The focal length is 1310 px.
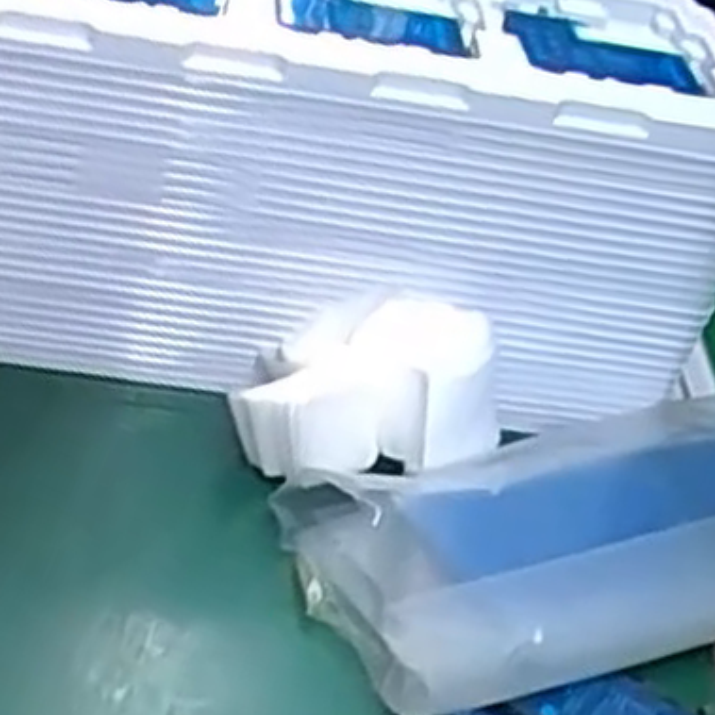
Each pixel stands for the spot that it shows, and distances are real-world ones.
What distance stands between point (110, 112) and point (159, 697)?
205 millimetres

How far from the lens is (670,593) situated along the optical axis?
45.6cm

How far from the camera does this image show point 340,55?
0.47 meters

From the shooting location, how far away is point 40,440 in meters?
0.52

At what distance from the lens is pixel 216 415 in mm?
549

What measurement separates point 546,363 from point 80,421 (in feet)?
0.64

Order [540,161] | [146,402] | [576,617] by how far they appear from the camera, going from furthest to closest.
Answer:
[146,402], [540,161], [576,617]

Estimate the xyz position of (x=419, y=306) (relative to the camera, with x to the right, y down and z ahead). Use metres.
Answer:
(0.024, -0.020, 0.526)

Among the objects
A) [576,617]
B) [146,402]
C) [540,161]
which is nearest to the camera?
[576,617]

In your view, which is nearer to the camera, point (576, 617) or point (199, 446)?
point (576, 617)

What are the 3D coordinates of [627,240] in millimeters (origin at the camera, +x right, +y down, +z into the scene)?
(104, -46, 519)

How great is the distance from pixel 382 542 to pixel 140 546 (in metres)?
0.09

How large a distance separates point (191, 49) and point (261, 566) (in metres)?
0.19

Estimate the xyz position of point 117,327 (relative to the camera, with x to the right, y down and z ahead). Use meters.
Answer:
(-0.098, -0.012, 0.534)

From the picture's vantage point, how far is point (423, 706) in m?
0.43

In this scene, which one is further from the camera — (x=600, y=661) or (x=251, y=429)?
(x=251, y=429)

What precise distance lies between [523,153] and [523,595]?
0.16m

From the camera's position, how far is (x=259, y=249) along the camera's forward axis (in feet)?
1.68

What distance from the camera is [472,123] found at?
1.570 ft

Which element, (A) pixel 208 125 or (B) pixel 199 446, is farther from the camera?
(B) pixel 199 446

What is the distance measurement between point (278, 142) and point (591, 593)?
0.629ft

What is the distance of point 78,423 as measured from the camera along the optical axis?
1.738 feet

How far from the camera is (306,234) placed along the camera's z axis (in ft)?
1.67
